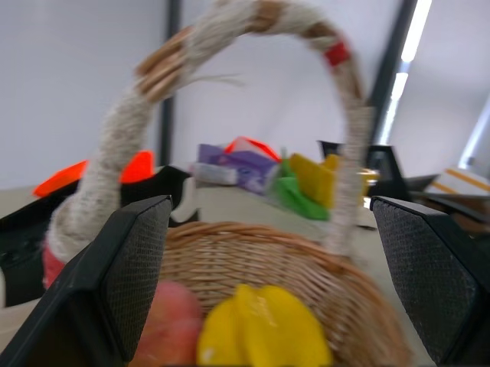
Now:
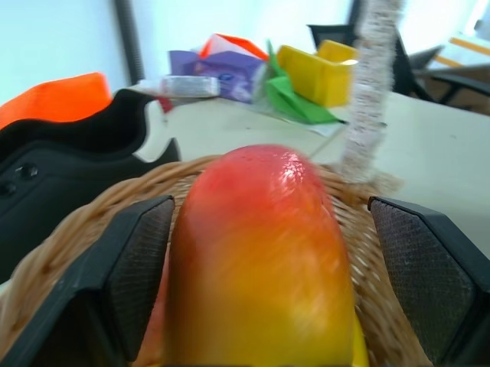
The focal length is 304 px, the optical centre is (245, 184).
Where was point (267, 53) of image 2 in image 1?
[281, 157]
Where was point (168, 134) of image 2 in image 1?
[195, 205]
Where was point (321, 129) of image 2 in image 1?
[320, 225]
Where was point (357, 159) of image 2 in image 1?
[338, 236]
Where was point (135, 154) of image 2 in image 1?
[170, 213]
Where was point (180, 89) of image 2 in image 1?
[204, 174]
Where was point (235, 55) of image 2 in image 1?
[254, 155]
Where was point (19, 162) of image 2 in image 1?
hidden
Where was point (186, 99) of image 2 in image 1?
[207, 183]
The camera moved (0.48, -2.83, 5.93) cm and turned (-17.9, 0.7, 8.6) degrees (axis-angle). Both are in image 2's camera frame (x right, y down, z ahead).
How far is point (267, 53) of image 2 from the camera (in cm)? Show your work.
In image 1: (281, 157)
Lens distortion: small
Without the rotation = (281, 157) rotated by (17.9, -0.7, -8.6) degrees = (268, 50)
Parallax in y = 50 - 53 = -3 px, too small to triangulate
Estimated depth ≈ 52.3 cm
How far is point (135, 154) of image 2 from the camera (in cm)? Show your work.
In image 1: (170, 213)
Lens distortion: small
Without the rotation = (170, 213) rotated by (17.9, -0.7, -8.6) degrees = (163, 129)
Parallax in x = 163 - 135 = 28 px
Pixels from centre = 163 - 245 = -82 px
Depth = (focal length × move right - pixels from centre × move ahead) / parallax = (304 × 0.48 - (-82) × 5.93) / 28 = (145.92 - (-486.26)) / 28 = 632.18 / 28 = 22.6 cm
